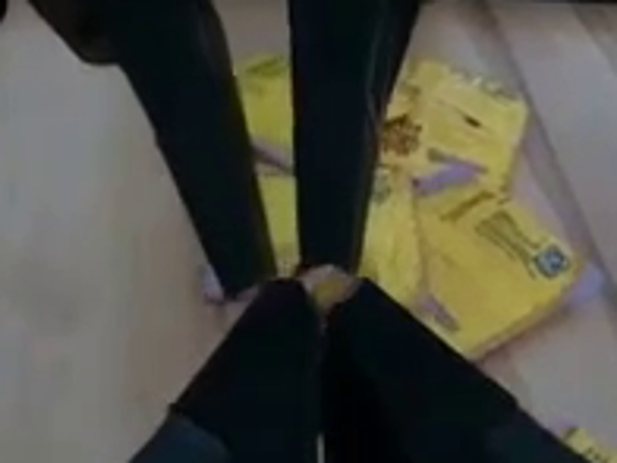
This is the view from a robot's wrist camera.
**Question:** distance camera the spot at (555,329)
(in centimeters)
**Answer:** about 38.0 centimeters

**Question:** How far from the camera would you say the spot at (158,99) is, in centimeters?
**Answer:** about 15.5 centimeters

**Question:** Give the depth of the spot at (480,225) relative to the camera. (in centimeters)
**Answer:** about 39.4 centimeters

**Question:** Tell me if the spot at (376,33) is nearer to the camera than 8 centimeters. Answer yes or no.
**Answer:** no

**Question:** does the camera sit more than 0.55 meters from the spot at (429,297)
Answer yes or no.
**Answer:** no

